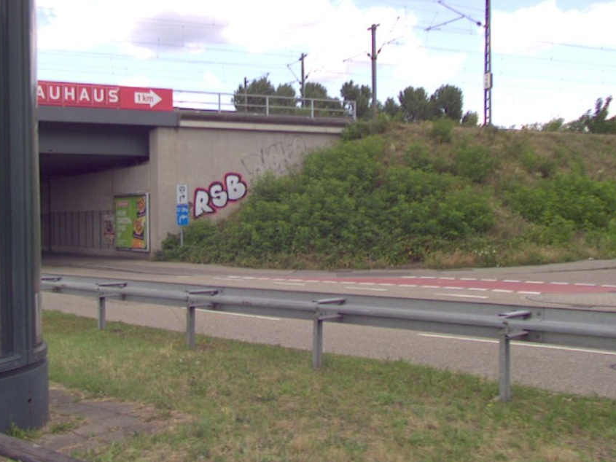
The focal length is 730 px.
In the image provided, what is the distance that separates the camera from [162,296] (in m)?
9.05

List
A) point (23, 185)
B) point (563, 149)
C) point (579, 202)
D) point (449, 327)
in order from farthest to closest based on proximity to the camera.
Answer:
point (563, 149), point (579, 202), point (449, 327), point (23, 185)

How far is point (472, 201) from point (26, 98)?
26.3m

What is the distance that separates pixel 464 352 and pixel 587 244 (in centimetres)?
2355

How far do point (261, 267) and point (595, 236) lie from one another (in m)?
13.2

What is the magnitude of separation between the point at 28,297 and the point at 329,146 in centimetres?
3136

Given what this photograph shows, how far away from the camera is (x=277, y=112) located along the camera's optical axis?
118 feet

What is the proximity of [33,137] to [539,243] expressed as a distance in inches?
1055

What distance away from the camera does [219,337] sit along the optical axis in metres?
11.4

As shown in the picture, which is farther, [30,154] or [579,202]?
[579,202]

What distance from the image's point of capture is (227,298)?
29.4 feet

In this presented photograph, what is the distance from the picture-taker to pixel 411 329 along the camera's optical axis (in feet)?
24.1

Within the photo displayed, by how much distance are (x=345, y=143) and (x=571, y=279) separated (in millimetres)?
16026

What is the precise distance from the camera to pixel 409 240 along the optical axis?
94.9 ft

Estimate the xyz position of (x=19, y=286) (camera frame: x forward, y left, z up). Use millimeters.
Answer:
(4600, 1894, -352)

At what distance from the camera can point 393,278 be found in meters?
26.0

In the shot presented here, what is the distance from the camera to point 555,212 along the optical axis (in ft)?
105

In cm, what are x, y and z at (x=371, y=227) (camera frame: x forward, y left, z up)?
(2901, -243, 14)

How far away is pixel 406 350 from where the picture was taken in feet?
33.6

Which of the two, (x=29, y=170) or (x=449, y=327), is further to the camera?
(x=449, y=327)

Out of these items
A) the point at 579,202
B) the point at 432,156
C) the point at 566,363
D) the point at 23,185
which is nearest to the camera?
the point at 23,185

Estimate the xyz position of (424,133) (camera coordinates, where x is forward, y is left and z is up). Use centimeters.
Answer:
(3828, -591, 486)
